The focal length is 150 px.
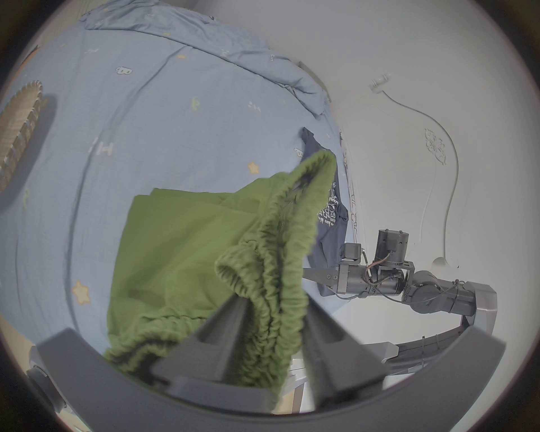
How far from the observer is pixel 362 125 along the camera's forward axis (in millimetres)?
792

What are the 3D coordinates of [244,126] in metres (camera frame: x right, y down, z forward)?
(-0.072, -0.253, 0.368)

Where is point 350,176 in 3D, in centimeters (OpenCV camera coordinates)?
(50.4, -24.5, 82.3)

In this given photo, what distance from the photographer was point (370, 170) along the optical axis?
729 millimetres

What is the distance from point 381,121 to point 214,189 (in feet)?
3.517

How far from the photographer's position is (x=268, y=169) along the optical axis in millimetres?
396

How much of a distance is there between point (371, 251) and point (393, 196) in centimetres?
31.7

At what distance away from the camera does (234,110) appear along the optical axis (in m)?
0.354

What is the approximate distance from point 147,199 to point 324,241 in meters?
0.490

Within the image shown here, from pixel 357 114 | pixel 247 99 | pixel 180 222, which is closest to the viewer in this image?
pixel 180 222

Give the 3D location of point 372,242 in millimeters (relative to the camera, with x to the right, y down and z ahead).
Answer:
(549, 145, 676)

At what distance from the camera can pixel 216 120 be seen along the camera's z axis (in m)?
0.312

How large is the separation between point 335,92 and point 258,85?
106.3cm

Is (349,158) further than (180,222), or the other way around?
(349,158)

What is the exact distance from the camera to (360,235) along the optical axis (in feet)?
2.394

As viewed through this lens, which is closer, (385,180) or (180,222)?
(180,222)

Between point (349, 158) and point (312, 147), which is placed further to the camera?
point (349, 158)

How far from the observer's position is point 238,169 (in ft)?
1.090

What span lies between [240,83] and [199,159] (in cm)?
36.6

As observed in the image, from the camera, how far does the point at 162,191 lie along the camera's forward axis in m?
0.218

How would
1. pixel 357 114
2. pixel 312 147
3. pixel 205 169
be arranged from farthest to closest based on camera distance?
pixel 357 114 > pixel 312 147 > pixel 205 169

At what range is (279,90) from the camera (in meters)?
0.542

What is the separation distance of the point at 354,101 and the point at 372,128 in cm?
34.2
